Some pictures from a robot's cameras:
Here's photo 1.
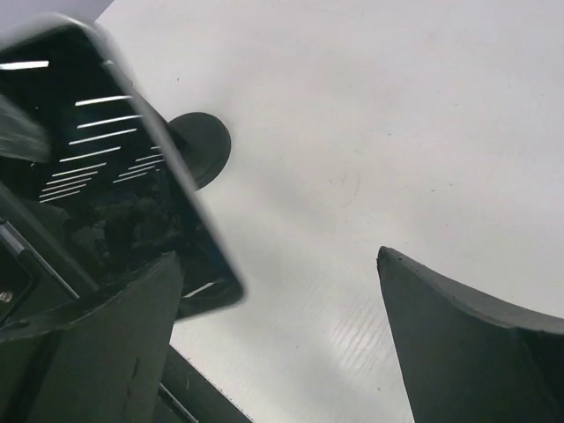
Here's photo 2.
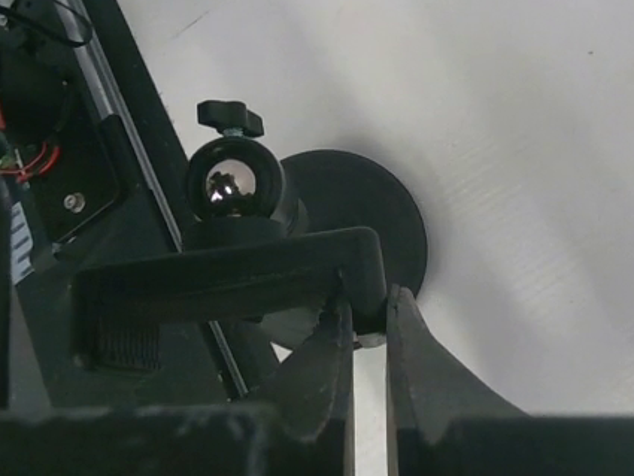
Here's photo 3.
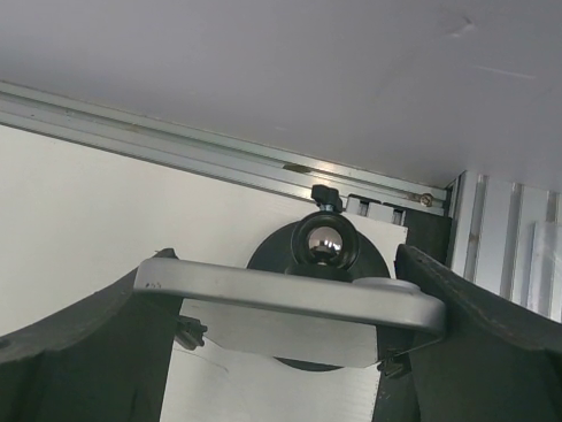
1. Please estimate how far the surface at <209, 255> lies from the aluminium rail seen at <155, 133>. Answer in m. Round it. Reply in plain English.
In the real scene, the surface at <209, 255> and the aluminium rail seen at <155, 133> are separated by 0.13 meters, point to point.
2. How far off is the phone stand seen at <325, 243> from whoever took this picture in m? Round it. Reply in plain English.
Relative to the camera, the phone stand seen at <325, 243> sits at a depth of 0.18 meters.
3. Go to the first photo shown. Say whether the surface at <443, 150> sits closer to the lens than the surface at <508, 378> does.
no
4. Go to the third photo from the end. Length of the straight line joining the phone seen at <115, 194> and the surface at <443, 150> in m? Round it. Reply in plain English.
The vector from the phone seen at <115, 194> to the surface at <443, 150> has a length of 0.30 meters.
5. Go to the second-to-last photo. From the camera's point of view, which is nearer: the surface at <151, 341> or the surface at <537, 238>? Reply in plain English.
Looking at the surface at <151, 341> and the surface at <537, 238>, what sits nearer the lens is the surface at <151, 341>.
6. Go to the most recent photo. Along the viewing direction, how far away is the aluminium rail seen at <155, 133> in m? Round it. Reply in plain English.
The aluminium rail seen at <155, 133> appears at a camera distance of 0.40 meters.
